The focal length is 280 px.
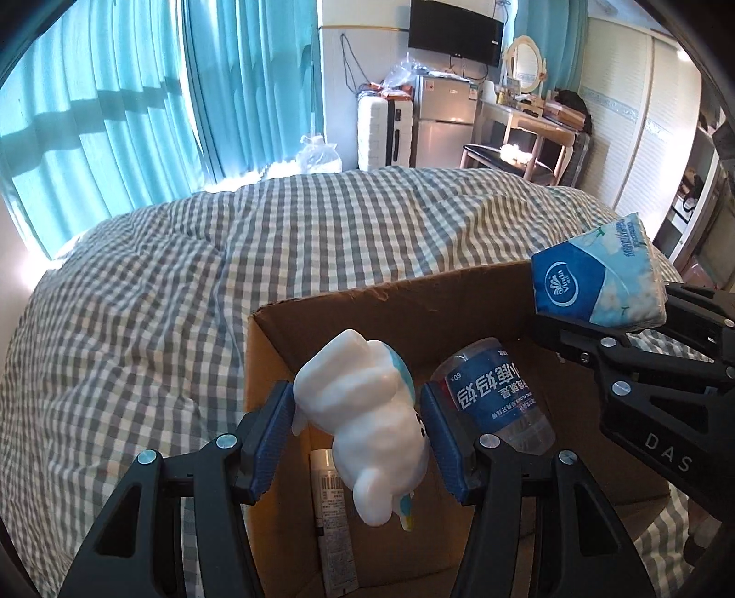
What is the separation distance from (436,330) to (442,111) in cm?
179.4

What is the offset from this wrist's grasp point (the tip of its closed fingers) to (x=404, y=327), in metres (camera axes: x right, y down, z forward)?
(0.030, -0.027, 0.047)

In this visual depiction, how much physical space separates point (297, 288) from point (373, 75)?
6.401ft

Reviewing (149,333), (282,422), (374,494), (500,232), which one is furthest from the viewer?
(500,232)

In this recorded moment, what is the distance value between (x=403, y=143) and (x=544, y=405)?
1.697m

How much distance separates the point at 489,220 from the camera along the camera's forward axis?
0.340m

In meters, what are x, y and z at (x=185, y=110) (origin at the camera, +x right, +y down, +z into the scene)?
(-1.124, -1.345, 1.227)

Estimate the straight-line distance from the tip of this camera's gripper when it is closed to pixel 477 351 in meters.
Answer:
0.090

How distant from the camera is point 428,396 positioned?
10.5 cm

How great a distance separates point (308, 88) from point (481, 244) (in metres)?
1.964

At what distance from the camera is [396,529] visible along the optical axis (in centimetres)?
15.7

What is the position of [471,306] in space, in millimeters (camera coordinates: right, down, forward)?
(75, -6, 175)

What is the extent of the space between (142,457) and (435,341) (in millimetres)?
187

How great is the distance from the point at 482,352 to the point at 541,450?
0.260 ft

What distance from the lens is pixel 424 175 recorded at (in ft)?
1.407

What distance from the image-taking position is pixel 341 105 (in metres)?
1.566

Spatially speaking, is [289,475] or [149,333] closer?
[289,475]

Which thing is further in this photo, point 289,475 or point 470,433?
point 289,475

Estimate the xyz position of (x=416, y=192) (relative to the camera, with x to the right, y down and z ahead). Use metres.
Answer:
(0.091, -0.187, 0.394)

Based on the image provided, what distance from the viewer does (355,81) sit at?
1427mm

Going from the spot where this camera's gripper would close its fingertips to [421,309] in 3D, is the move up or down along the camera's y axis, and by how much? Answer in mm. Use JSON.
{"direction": "up", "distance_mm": 38}

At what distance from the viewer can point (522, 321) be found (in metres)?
0.206

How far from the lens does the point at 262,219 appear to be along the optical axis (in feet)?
1.136

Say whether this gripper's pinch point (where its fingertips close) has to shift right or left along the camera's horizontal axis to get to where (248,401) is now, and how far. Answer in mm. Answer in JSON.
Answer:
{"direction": "left", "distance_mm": 48}

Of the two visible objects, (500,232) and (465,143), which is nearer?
(500,232)

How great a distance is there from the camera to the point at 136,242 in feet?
1.076

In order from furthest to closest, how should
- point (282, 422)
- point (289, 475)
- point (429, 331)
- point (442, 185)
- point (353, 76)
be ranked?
point (353, 76) → point (442, 185) → point (429, 331) → point (289, 475) → point (282, 422)
